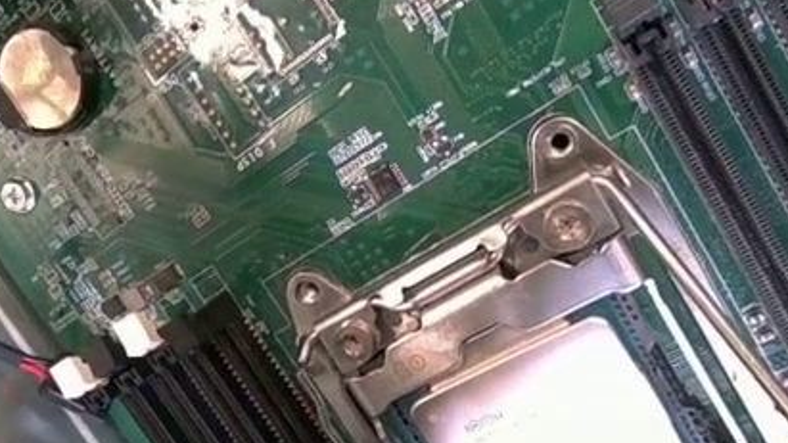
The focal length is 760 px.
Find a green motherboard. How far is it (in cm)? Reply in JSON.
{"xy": [426, 43], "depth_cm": 13.5}
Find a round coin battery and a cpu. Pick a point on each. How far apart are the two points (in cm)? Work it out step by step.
Round coin battery: at (45, 79), depth ≈ 15.4 cm
Cpu: at (572, 428), depth ≈ 14.3 cm
Offset across the image ≈ 12.5 cm
Depth offset = 15.4 − 14.3 = 1.1 cm
Total distance = √(offset across the image² + depth offset²) = √(12.5² + 1.1²) = 12.5 cm
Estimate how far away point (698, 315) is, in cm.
13.3
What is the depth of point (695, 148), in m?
0.126
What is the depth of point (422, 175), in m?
0.143
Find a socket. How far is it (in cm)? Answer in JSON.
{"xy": [585, 290], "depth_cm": 13.3}
